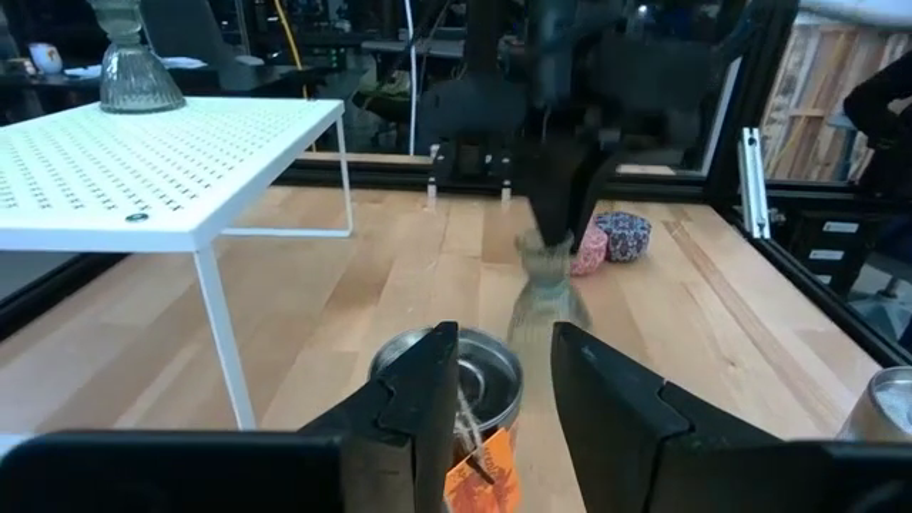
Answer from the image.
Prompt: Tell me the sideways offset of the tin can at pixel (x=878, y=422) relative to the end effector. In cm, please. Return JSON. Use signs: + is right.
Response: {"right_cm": 19.4}

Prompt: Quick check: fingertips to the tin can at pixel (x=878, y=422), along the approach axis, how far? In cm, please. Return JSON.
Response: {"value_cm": 8.7}

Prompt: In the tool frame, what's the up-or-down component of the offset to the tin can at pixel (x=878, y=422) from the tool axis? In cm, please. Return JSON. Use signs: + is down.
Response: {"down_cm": 9.4}

